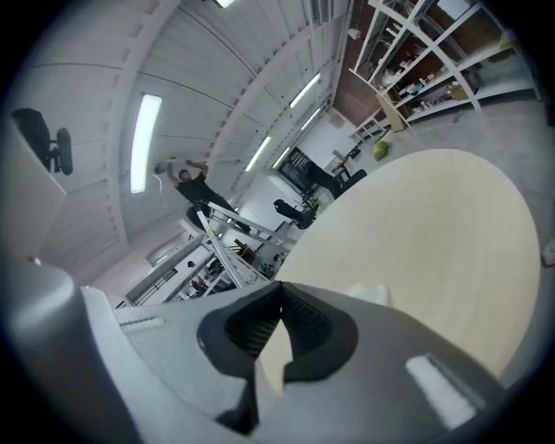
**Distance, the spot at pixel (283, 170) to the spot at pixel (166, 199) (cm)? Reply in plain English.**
The Euclidean distance from the spot at pixel (283, 170) to the spot at pixel (166, 199) measures 402.4 centimetres.

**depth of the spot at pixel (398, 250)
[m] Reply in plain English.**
In this image, the depth of the spot at pixel (398, 250) is roughly 0.224 metres.

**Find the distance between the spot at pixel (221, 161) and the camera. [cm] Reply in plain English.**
The spot at pixel (221, 161) lies at roughly 273.2 centimetres from the camera.

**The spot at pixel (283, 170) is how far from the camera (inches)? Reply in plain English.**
The distance from the camera to the spot at pixel (283, 170) is 195.8 inches.

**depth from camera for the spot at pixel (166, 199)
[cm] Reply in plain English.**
The depth of the spot at pixel (166, 199) is 197.1 centimetres.

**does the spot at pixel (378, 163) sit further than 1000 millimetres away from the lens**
Yes

